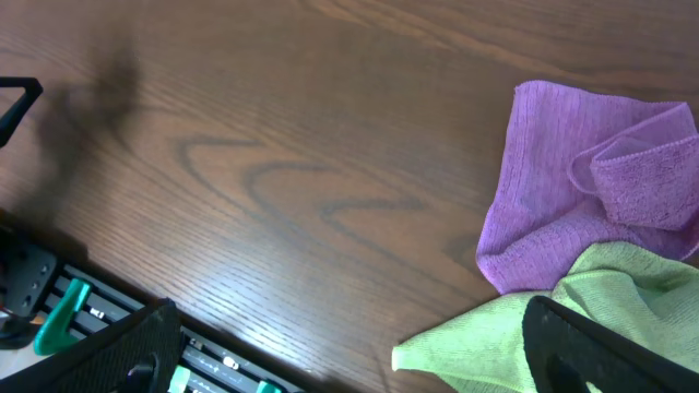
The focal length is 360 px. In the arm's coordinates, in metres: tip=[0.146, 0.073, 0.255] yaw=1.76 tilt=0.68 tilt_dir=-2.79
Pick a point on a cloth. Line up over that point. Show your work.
Cloth: pixel (629, 288)
Where the gripper would land: (382, 294)
Offset right in the image ≈ 0.207 m
Offset up in the image ≈ 0.007 m
Image right, in the arm's axes = (cos(yaw), sin(yaw)) = (cos(1.76), sin(1.76)) = (-0.188, 0.982)
Image up, in the arm's axes = (-sin(yaw), cos(yaw)) = (-0.982, -0.188)
Move = offset right × image right + offset up × image up = 0.207 × (-0.188, 0.982) + 0.007 × (-0.982, -0.188) = (-0.046, 0.202) m
New position = tip + move = (0.146, 0.073) + (-0.046, 0.202) = (0.100, 0.275) m
Length of the move = √((-0.046)² + 0.202²) = 0.207 m
Lined up already (within 0.02 m)? 0.207 ≥ 0.02, so no
